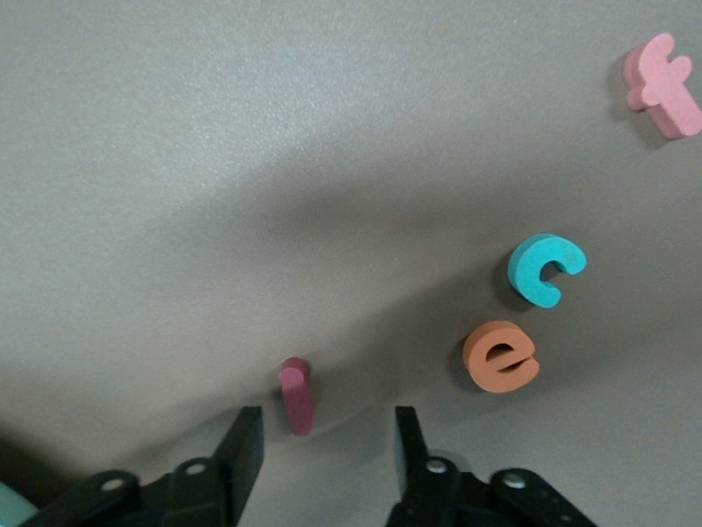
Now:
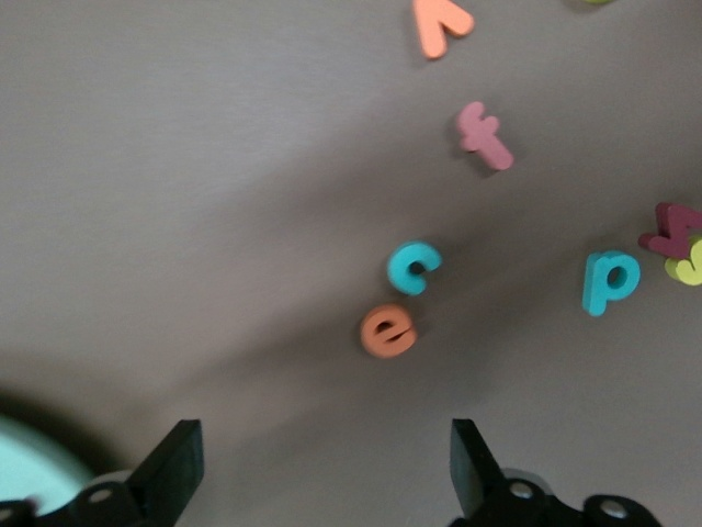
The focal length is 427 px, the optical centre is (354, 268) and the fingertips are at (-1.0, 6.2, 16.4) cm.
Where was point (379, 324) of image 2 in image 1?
[492, 348]
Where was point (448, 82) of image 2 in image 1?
[616, 8]
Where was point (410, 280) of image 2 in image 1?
[542, 287]
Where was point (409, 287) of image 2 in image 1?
[540, 296]
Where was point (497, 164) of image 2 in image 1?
[681, 127]
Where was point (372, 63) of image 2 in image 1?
out of view
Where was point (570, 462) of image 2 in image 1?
out of view
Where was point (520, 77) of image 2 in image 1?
out of view
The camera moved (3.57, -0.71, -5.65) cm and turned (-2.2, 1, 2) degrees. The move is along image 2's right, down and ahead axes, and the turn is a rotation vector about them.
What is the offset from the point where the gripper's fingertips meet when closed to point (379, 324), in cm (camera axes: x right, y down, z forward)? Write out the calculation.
Match in image 1: (492, 348)
Lens distortion: small
Corrected for the turn = (492, 348) rotated by (2.2, -1, -2) degrees = (485, 326)
Disparity in x = 485 − 379 = 106 px
Pixels from centre = 485 − 354 = 131 px
Depth = (focal length × move right − pixels from centre × move ahead) ÷ disparity = (427 × 3.57 − 131 × (-5.65)) ÷ 106 = (1524.39 − (-740.15)) ÷ 106 = 2264.54 ÷ 106 = 21.4 cm
Right of the camera = (x − centre x) × depth ÷ focal length = (379 − 354) × 21.4 ÷ 427 = 1.3 cm
Down from the camera = (y − centre y) × depth ÷ focal length = (324 − 268) × 21.4 ÷ 427 = 2.8 cm
Offset = (right, down, depth) − fingertips = (1.3, 2.8, 21.4) − (-1.0, 6.2, 16.4) = (2.3, -3.4, 5.0) cm
Would the fingertips close on that exact spot? no
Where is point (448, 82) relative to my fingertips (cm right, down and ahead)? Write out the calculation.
Match in image 1: (616, 8)
Lens distortion: small
Corrected for the turn = (616, 8) rotated by (2.2, -1, -2) degrees = (603, -21)
Disparity in x = 603 − 448 = 155 px
Pixels from centre = 603 − 354 = 249 px
Depth = (focal length × move right − pixels from centre × move ahead) ÷ disparity = (427 × 3.57 − 249 × (-5.65)) ÷ 155 = (1524.39 − (-1406.85)) ÷ 155 = 2931.24 ÷ 155 = 18.9 cm
Right of the camera = (x − centre x) × depth ÷ focal length = (448 − 354) × 18.9 ÷ 427 = 4.2 cm
Down from the camera = (y − centre y) × depth ÷ focal length = (82 − 268) × 18.9 ÷ 427 = -8.2 cm
Offset = (right, down, depth) − fingertips = (4.2, -8.2, 18.9) − (-1.0, 6.2, 16.4) = (5.2, -14.4, 2.5) cm
Would the fingertips close on that exact spot? no
